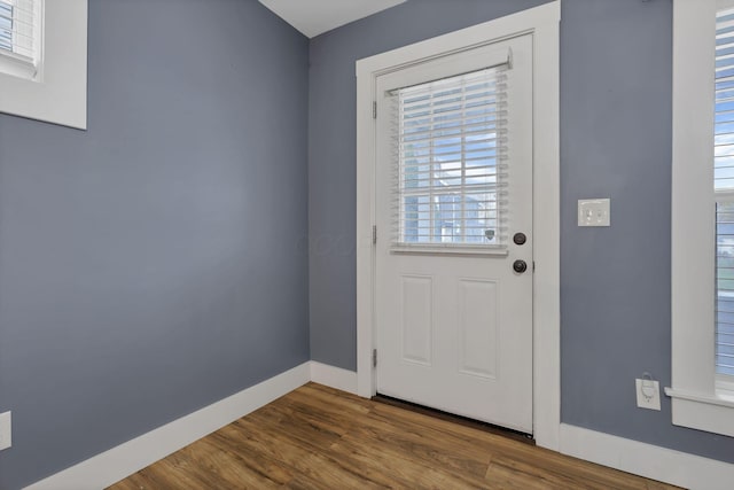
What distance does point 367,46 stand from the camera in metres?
2.10

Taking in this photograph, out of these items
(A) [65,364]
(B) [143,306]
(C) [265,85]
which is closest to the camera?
(A) [65,364]

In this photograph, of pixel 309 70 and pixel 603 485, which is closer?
pixel 603 485

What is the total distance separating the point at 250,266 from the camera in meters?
1.97

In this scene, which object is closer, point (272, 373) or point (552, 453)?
point (552, 453)

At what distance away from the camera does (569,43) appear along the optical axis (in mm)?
1537

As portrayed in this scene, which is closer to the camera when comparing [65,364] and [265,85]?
[65,364]

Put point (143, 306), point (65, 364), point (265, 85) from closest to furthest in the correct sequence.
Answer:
1. point (65, 364)
2. point (143, 306)
3. point (265, 85)

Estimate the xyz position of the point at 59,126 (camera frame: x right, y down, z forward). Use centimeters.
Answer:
(-113, -43, 122)

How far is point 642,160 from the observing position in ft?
4.64

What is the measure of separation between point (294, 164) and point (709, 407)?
93.6 inches

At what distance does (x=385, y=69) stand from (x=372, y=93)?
157 mm

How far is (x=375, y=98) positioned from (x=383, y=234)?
0.85 m

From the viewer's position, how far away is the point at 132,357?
56.4 inches

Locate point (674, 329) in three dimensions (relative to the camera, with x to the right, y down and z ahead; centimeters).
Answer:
(126, 35, 136)

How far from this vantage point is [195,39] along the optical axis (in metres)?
1.67

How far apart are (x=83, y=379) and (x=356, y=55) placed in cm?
219

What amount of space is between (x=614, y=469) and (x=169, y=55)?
2.74 metres

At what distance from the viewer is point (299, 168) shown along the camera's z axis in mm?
2297

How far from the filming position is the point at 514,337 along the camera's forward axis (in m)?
1.69

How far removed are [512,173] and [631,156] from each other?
0.48 metres

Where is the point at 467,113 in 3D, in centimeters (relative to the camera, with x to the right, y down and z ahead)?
(54, -71, 179)

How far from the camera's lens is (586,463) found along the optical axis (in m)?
1.49
